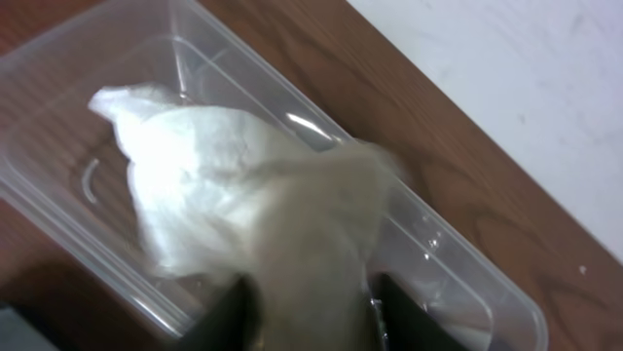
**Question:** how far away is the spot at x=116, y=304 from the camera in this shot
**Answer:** 207 mm.

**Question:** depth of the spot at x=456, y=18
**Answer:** 307 mm.

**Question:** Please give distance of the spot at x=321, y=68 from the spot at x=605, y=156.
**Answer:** 298 mm.

